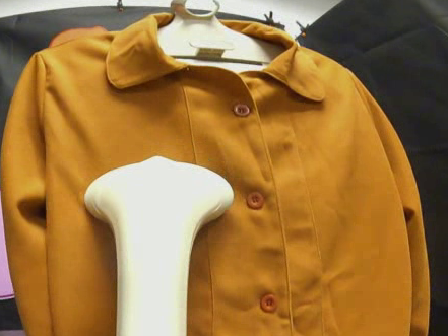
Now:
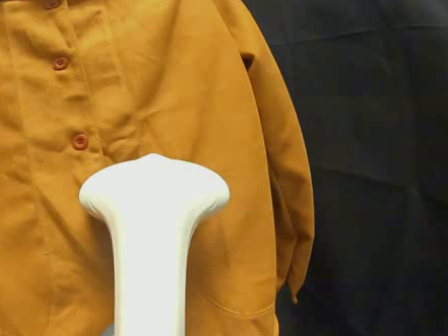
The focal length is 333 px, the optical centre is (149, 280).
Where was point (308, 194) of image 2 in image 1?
out of view
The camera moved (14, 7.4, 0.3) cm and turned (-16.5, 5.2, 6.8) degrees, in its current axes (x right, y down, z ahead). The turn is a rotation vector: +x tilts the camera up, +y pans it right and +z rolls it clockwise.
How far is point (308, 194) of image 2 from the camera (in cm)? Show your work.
Match in image 1: out of view, so can't triangulate
Depth ≈ 34.0 cm
